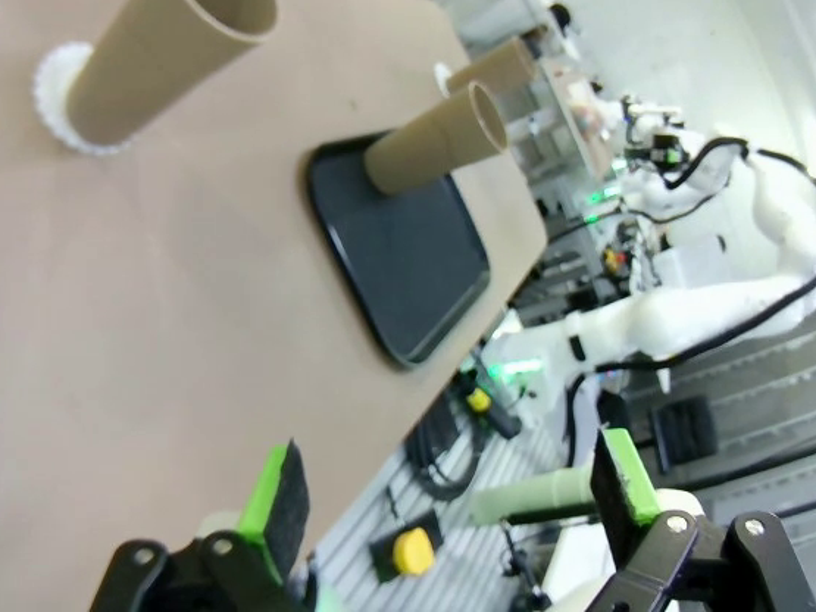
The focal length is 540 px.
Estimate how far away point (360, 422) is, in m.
0.49
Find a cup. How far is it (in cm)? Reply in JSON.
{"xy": [460, 133], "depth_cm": 55.3}
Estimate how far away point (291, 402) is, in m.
0.43
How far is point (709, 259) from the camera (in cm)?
241.4
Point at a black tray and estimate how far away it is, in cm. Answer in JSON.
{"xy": [409, 252], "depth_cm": 65.8}
